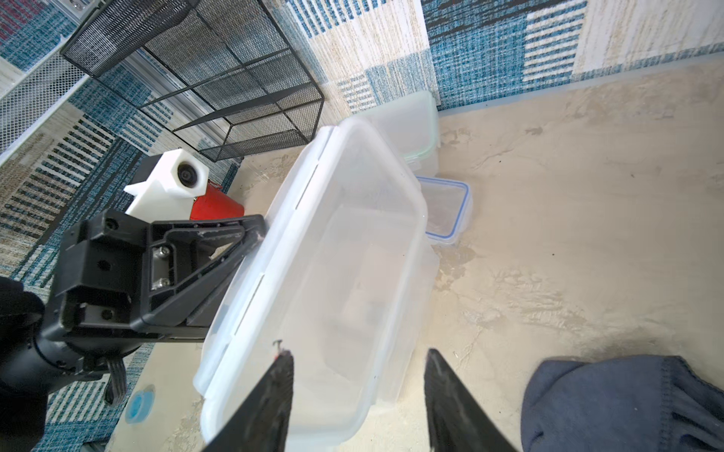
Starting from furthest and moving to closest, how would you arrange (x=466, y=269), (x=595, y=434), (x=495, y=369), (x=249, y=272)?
(x=466, y=269) → (x=495, y=369) → (x=595, y=434) → (x=249, y=272)

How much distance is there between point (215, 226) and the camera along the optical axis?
0.187 meters

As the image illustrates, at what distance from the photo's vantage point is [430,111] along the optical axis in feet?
1.372

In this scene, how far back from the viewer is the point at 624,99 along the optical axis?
367 millimetres

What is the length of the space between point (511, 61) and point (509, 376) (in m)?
0.456

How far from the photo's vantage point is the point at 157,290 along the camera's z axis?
0.525 feet

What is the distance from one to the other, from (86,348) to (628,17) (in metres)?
0.682

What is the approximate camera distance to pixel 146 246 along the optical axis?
0.557 feet

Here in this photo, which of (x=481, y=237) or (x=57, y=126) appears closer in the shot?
(x=481, y=237)

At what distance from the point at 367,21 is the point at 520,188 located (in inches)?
14.29

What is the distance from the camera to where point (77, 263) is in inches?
5.94

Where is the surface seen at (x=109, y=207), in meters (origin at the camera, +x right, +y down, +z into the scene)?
(-0.569, -0.035, 0.581)

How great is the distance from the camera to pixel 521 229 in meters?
0.349

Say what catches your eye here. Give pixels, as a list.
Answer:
- small box [446,211]

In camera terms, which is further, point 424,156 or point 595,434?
point 424,156

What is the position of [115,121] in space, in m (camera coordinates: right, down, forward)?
(-0.565, -0.223, 0.591)

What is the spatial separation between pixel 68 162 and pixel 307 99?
1.673 feet

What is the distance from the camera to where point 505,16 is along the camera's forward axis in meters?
0.387
